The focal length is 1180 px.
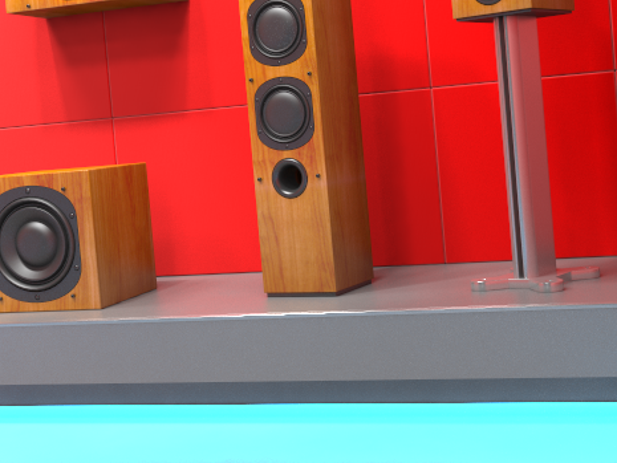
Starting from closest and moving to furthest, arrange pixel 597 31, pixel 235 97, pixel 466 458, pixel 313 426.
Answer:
pixel 466 458 < pixel 313 426 < pixel 597 31 < pixel 235 97

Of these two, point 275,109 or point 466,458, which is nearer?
point 466,458

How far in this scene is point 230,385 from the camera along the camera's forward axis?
9.67 feet

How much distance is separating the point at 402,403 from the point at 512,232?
0.48 m

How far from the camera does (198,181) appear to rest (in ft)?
11.7

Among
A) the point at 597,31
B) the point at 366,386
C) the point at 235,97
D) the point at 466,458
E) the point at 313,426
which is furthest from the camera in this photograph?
the point at 235,97

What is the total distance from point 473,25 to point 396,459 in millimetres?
1392

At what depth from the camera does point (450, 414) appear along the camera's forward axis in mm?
2673

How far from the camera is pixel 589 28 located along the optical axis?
3.17 metres

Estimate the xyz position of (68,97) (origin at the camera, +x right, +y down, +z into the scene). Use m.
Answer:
(-0.75, -0.42, 3.65)

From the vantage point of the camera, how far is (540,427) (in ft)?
8.22

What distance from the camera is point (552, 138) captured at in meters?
3.23

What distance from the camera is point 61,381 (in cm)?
286

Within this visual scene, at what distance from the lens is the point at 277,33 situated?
287 cm

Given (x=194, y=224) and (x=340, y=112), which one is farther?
(x=194, y=224)

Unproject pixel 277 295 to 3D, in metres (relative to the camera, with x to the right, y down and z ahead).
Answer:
(-0.08, 0.16, 2.97)

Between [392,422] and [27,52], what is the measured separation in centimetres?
179

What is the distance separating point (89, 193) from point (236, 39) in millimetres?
762

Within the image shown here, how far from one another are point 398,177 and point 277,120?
59 centimetres

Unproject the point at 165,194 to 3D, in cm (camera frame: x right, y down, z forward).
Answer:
(-44, -11, 359)

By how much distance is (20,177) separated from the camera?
3.03 m

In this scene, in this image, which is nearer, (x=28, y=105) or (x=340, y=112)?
(x=340, y=112)

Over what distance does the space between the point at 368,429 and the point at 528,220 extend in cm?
62
